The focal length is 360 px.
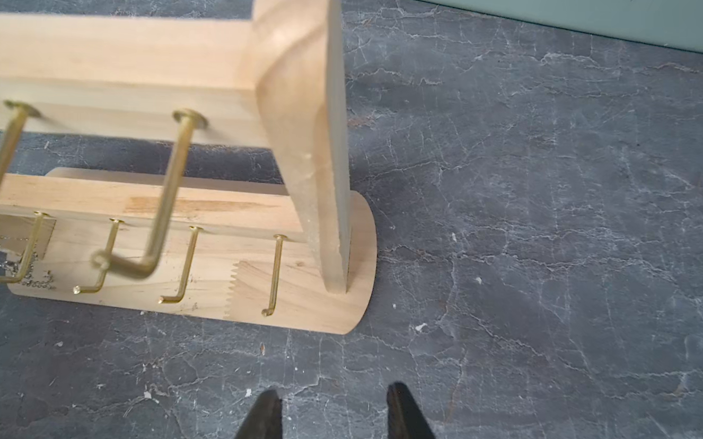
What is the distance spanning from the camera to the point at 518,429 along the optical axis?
216 millimetres

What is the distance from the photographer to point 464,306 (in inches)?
9.32

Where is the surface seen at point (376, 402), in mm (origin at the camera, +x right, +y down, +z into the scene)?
(14, 105, 220)

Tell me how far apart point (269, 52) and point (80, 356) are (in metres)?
0.265

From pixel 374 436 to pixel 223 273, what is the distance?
0.134 metres

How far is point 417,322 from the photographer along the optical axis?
0.234 meters

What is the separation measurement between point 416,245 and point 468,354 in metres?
0.072

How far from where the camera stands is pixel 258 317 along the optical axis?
230mm

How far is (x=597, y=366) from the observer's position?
22.6cm

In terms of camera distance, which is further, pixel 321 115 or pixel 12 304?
pixel 12 304

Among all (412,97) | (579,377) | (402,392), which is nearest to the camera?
(402,392)

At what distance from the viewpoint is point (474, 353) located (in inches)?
8.99

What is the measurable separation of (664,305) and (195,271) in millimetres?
303

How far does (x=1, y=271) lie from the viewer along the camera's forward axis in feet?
0.808

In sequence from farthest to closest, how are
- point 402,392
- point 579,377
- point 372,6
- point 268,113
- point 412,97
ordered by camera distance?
point 372,6, point 412,97, point 579,377, point 402,392, point 268,113

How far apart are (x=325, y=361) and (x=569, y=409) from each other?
0.148 m

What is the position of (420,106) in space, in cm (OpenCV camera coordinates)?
(5.3, -8.3, 28.1)

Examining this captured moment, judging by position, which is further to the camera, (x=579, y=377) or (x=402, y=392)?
(x=579, y=377)

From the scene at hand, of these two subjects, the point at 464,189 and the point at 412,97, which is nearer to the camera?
the point at 464,189

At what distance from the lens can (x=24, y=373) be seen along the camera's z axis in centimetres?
22.6

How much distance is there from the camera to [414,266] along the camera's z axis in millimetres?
245

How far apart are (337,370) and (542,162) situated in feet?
0.650

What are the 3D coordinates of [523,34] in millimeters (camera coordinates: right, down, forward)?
(139, -141, 299)
